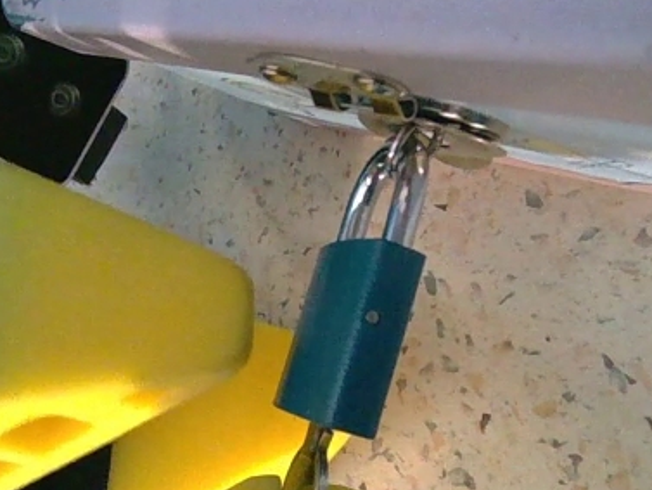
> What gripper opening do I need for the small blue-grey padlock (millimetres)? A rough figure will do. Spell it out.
fourteen millimetres
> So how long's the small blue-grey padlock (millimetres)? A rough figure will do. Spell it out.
forty millimetres
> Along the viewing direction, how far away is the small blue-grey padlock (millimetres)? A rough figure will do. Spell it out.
eighty-one millimetres
